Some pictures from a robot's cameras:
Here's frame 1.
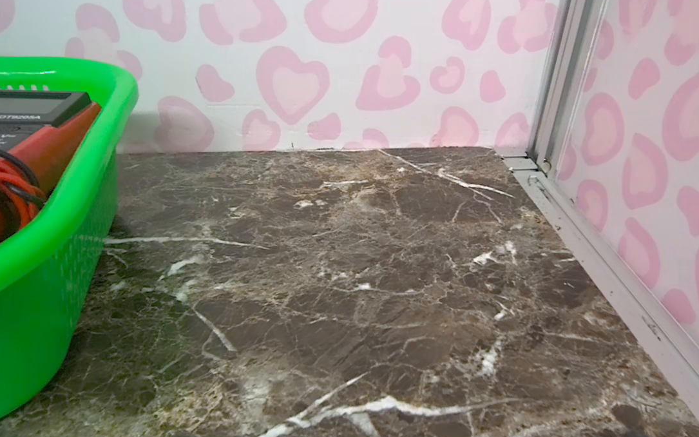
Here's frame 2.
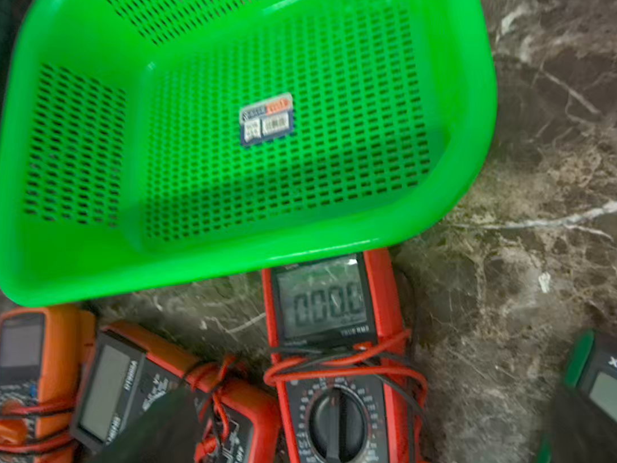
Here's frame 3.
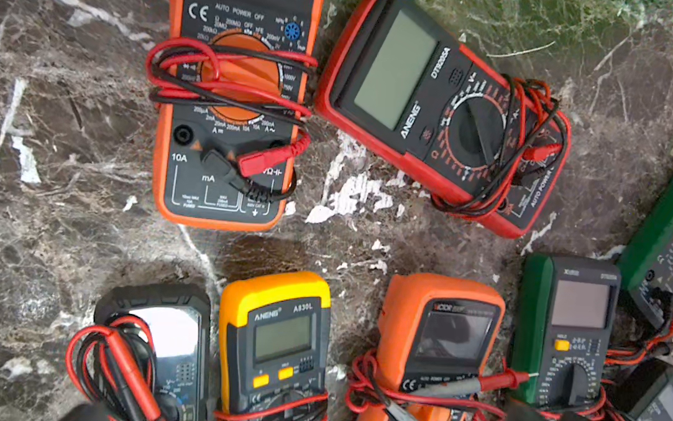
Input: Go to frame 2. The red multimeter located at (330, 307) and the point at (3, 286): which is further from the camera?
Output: The point at (3, 286)
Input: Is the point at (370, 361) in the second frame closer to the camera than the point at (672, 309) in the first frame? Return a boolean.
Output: True
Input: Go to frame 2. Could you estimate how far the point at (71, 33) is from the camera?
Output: Approximately 36.9cm
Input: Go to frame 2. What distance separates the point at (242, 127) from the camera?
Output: Approximately 34.5cm
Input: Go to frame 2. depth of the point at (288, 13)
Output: Approximately 34.0cm
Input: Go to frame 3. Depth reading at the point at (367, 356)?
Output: Approximately 30.6cm
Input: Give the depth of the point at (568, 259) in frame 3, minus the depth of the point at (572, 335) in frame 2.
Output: 15.0cm
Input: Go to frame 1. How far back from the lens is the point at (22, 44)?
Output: Approximately 43.5cm
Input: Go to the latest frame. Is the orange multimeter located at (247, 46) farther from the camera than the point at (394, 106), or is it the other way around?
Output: The point at (394, 106)
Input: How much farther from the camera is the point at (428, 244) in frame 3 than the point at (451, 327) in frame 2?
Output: 8.6cm
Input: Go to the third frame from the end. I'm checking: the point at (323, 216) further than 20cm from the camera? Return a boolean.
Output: True
